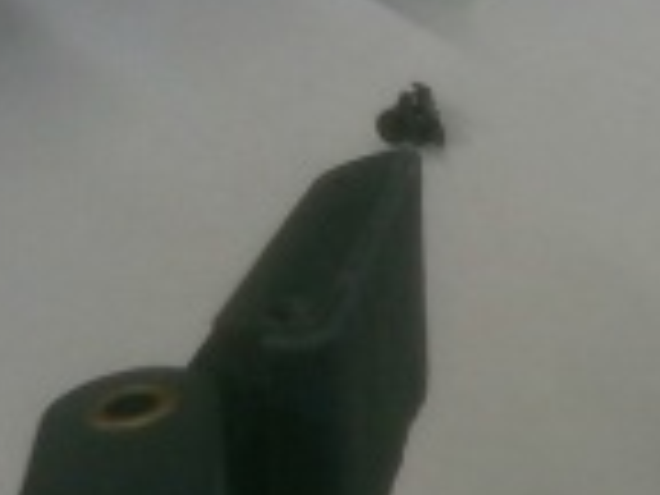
1. What's the camera's distance to the spot at (396,80)?
A: 16.7 inches
B: 6.2 inches
C: 10.2 inches
C
2. Which of the spot at (433,29) or the spot at (497,483) is the shorter distance from the camera?
A: the spot at (497,483)
B: the spot at (433,29)
A
3. Tell me by how much the spot at (272,153) is farther from the camera than the spot at (181,419).
A: 4.3 inches
B: 7.2 inches
C: 20.5 inches
D: 12.2 inches
B
